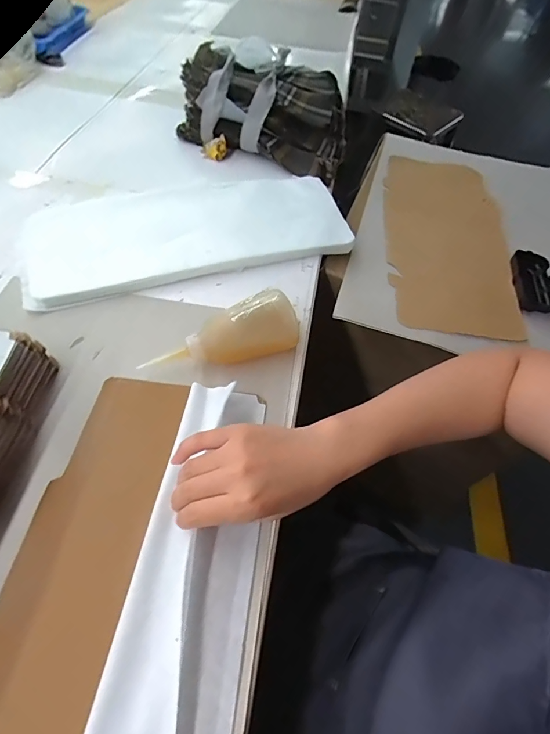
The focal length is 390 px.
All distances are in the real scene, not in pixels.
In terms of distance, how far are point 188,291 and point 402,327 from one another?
28.0 cm

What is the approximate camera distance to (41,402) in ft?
1.268

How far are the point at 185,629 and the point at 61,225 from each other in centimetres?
51.0

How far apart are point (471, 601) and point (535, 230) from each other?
86.5 cm

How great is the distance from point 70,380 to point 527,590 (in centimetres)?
43.2

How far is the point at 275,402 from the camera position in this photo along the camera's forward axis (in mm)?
412

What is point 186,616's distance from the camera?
29.2 cm

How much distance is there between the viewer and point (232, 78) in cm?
62.9

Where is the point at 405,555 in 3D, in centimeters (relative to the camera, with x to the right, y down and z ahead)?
(14.6, 21.0, 43.2)

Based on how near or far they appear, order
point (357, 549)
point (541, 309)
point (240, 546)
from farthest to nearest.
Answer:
point (541, 309)
point (357, 549)
point (240, 546)

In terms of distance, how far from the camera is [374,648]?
0.345m

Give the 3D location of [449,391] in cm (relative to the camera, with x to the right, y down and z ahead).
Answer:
(17.3, 2.4, 38.4)

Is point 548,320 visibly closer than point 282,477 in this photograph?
No

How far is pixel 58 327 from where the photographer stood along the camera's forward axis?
1.443 ft

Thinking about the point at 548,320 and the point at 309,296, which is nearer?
the point at 309,296

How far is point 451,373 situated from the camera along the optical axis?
38.6 centimetres

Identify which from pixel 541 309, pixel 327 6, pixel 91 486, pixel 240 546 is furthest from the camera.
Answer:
pixel 327 6

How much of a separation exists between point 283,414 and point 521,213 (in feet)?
2.551

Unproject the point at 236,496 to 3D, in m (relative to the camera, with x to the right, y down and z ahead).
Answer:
(-0.028, 0.093, 0.278)

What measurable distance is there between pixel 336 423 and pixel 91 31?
3.874 feet

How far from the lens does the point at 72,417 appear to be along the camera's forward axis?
1.281ft

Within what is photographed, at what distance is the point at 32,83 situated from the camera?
76.3 cm

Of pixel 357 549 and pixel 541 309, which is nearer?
pixel 357 549
